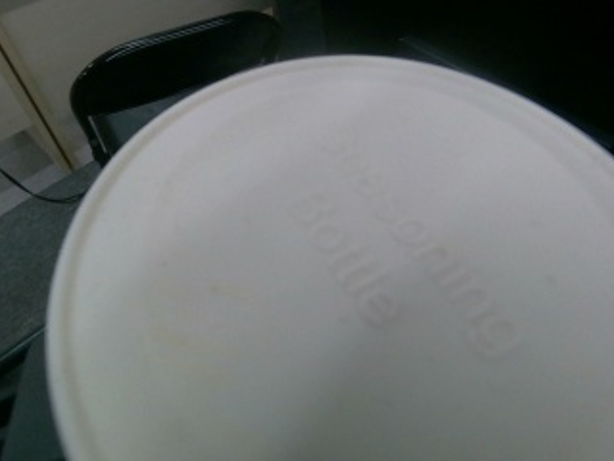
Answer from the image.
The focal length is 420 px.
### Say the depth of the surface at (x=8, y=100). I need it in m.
1.256 m

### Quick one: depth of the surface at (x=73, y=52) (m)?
1.294 m

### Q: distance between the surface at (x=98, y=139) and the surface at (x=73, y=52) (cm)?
69.2 cm

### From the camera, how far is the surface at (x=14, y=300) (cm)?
109.7 cm

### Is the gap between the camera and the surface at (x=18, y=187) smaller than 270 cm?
Yep

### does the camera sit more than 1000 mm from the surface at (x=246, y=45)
Nope

